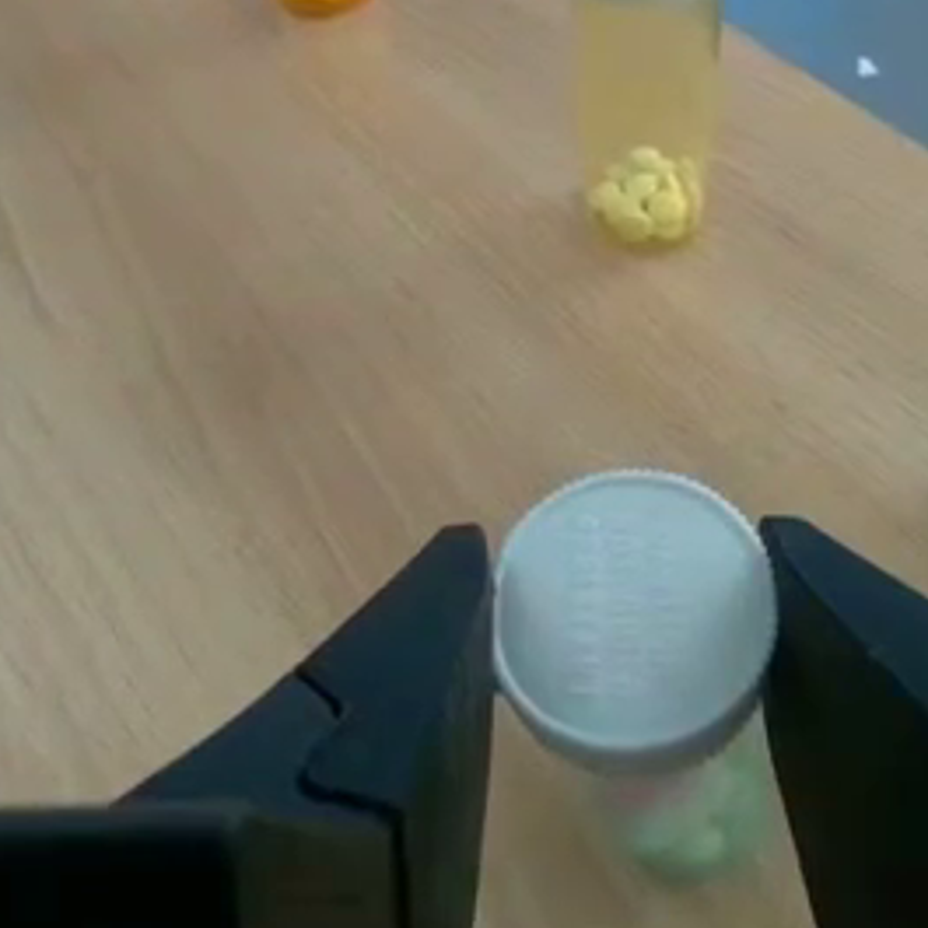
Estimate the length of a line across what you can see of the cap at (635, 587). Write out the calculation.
Real size ≈ 2.7 cm
Edge pixels: (635, 471), (635, 768)
Apparent size = 768 - 471 = 297 px
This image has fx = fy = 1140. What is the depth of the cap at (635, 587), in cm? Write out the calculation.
Distance = focal length · real size / apparent size = 1140 · 2.7 / 297 = 10.4 cm
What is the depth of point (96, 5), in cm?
26.3
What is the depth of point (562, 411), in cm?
18.8
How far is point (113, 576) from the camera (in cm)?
17.6
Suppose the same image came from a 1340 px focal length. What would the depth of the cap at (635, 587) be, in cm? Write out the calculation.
Distance = focal length · real size / apparent size = 1340 · 2.7 / 297 = 12.2 cm
